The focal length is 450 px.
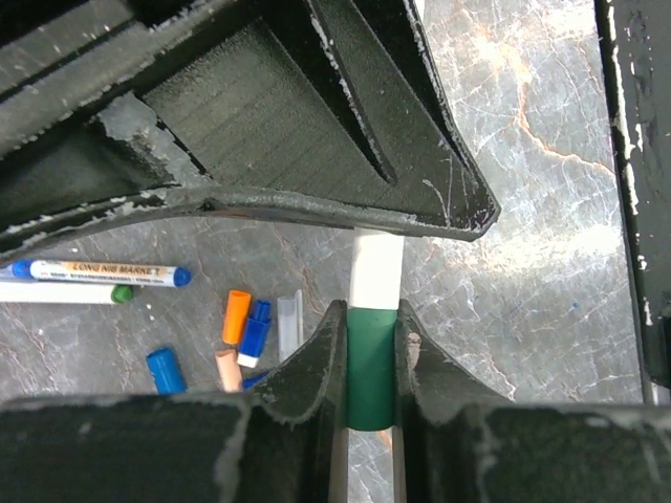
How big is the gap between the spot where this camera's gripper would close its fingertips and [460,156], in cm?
5.7

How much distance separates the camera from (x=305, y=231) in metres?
0.27

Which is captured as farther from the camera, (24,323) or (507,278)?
(24,323)

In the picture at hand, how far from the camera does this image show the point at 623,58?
0.24m

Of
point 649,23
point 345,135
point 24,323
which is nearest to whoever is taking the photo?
point 345,135

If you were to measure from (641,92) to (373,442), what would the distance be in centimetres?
26.3

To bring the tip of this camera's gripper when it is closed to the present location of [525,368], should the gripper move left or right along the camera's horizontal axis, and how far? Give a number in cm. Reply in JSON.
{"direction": "right", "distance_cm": 10.6}

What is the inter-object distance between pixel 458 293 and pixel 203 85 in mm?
216

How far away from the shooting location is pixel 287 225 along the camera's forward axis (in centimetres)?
27.3

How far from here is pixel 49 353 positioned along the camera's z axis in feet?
0.99

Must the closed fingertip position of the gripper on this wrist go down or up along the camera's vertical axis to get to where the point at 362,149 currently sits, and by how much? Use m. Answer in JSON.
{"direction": "up", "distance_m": 0.042}

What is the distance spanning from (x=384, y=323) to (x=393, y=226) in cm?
2.4

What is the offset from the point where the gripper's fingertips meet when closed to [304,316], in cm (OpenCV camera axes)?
(-3.1, 2.1, 13.2)

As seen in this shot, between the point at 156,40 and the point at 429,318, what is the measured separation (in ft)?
0.76

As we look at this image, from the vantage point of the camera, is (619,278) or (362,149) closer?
(362,149)

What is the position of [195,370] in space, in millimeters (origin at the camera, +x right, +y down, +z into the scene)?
(-87, 75, 293)

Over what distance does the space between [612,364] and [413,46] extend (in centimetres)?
25.3

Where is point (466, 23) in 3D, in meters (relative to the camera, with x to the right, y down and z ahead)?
(0.073, -0.127, 0.245)

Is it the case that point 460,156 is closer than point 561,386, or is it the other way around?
point 460,156

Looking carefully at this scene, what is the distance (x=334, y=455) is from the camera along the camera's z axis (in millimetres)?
77

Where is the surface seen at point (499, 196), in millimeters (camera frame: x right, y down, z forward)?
(96, -32, 257)

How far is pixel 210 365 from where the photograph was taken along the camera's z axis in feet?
0.96

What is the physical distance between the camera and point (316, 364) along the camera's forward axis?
0.09 metres

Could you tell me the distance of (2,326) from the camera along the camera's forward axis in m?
0.30

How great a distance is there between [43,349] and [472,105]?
303 millimetres

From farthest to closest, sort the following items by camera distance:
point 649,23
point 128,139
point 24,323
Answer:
point 24,323, point 649,23, point 128,139

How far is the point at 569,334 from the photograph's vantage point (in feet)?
0.87
